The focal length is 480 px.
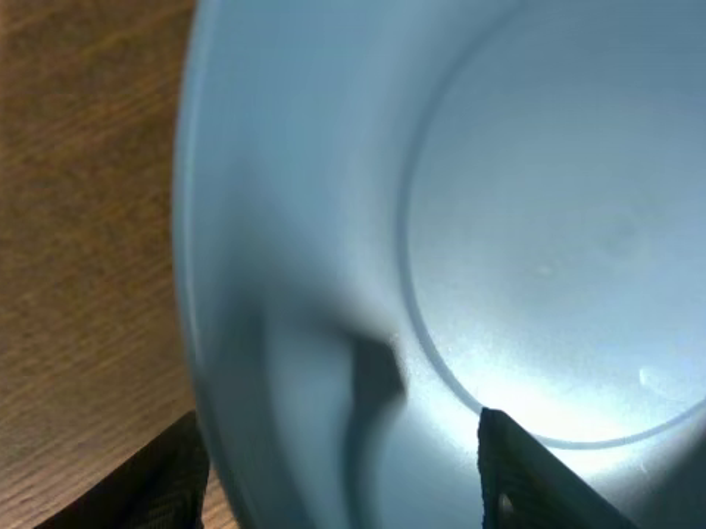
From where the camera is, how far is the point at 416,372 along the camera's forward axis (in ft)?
0.354

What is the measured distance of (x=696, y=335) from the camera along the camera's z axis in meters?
0.125

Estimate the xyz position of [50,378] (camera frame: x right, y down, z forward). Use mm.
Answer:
(-63, 24, 97)

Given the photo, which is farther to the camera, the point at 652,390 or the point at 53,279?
the point at 652,390

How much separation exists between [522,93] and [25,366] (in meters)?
0.120

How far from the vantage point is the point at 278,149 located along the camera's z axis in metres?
0.093

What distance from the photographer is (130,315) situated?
99 mm

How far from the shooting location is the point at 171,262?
10.0cm

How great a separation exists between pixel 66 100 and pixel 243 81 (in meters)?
0.036

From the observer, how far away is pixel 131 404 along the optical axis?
0.101 m

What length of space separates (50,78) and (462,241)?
0.298 feet

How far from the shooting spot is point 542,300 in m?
0.113

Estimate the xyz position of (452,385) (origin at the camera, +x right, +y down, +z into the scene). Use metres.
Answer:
(0.023, 0.028, 0.110)

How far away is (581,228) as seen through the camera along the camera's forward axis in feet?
0.371

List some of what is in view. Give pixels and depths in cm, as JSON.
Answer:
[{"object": "round blue bowl", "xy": [572, 221], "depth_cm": 11.2}]

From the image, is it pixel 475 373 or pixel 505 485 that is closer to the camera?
pixel 505 485

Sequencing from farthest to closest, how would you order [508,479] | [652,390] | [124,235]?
[652,390] → [124,235] → [508,479]

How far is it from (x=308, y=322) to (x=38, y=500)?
7.0 centimetres
